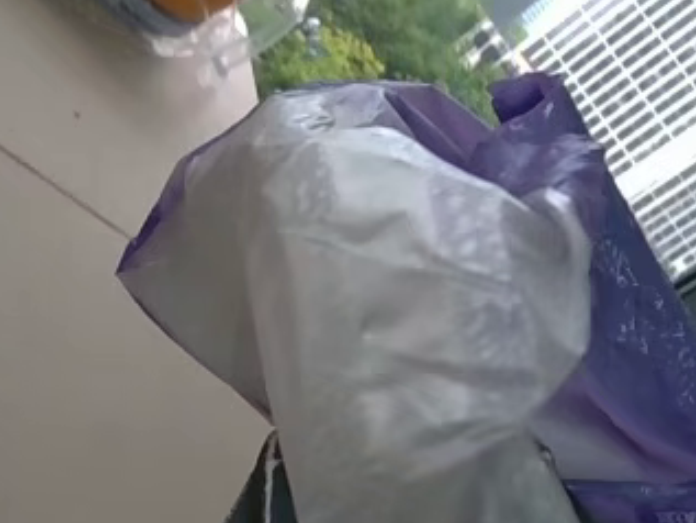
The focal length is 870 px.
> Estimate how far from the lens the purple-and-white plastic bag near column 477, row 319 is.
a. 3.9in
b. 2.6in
b.
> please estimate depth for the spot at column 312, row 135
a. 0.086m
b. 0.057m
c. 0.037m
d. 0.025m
a.
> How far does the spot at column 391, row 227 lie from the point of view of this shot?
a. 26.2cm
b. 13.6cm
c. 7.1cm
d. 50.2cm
c.
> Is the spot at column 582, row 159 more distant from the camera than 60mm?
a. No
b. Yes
b.
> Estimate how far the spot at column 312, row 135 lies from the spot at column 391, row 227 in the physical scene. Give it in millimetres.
19mm
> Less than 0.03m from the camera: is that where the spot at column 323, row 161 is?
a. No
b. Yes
a.
